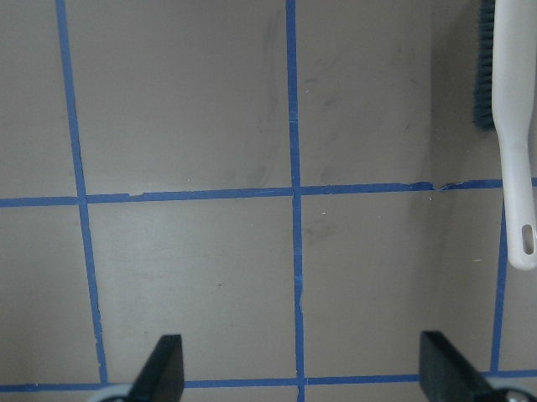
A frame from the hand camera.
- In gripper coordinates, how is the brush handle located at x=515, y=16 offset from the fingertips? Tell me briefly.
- 0.21 meters right, 0.21 meters up and 0.21 meters forward.
